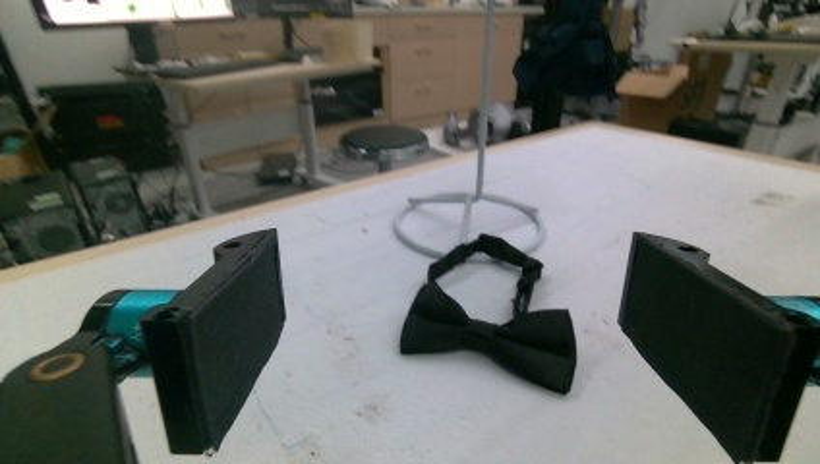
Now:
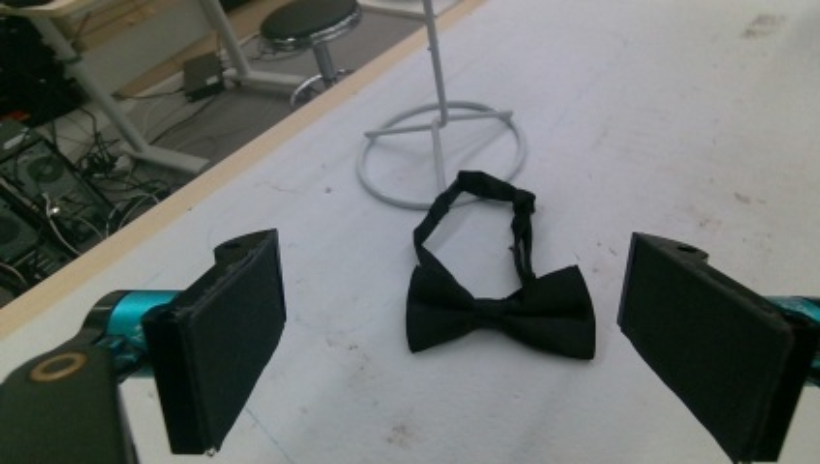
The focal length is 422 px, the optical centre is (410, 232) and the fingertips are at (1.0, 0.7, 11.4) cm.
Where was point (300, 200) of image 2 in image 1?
[339, 231]
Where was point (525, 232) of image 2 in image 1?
[527, 286]
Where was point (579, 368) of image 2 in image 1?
[553, 398]
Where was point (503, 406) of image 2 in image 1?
[474, 413]
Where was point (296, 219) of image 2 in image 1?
[331, 243]
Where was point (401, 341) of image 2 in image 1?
[393, 344]
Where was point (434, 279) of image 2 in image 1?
[437, 296]
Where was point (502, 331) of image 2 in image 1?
[488, 355]
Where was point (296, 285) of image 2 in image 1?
[314, 286]
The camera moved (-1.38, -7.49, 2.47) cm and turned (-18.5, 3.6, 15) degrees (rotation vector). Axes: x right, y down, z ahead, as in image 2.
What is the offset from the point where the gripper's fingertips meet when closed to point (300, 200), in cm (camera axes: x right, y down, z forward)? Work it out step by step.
Same point in image 1: (339, 231)
Lens distortion: small
Without the rotation = (339, 231) rotated by (18.5, -3.6, -15) degrees = (291, 114)
Shift in y = 114 - 200 = -86 px
Pixels from centre = 114 - 232 = -118 px
Depth = (focal length · move down - pixels from centre · move ahead) / shift = (422 · (-7.49) - (-118) · 2.47) / (-86) = (-3160.78 - (-291.46)) / (-86) = -2869.32 / (-86) = 33.4 cm
Right of the camera = (x - centre x) · depth / focal length = (300 - 410) · 33.4 / 422 = -8.7 cm
Down from the camera = (y - centre y) · depth / focal length = (200 - 232) · 33.4 / 422 = -2.5 cm
From the fingertips = (right, down, depth) - fingertips = (-8.7, -2.5, 33.4) - (1.0, 0.7, 11.4) = (-9.7, -3.2, 22.0) cm
Between the fingers? no
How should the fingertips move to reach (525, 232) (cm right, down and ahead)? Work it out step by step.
Same point in image 1: (527, 286)
Lens distortion: small
Without the rotation = (527, 286) rotated by (18.5, -3.6, -15) degrees = (493, 121)
Shift in y = 121 - 232 = -111 px
Pixels from centre = 121 - 232 = -111 px
Depth = (focal length · move down - pixels from centre · move ahead) / shift = (422 · (-7.49) - (-111) · 2.47) / (-111) = (-3160.78 - (-274.17)) / (-111) = -2886.61 / (-111) = 26.0 cm
Right of the camera = (x - centre x) · depth / focal length = (525 - 410) · 26.0 / 422 = 7.1 cm
Down from the camera = (y - centre y) · depth / focal length = (232 - 232) · 26.0 / 422 = 0.0 cm
From the fingertips = (right, down, depth) - fingertips = (7.1, 0.0, 26.0) - (1.0, 0.7, 11.4) = (6.1, -0.7, 14.6) cm
Between the fingers? no
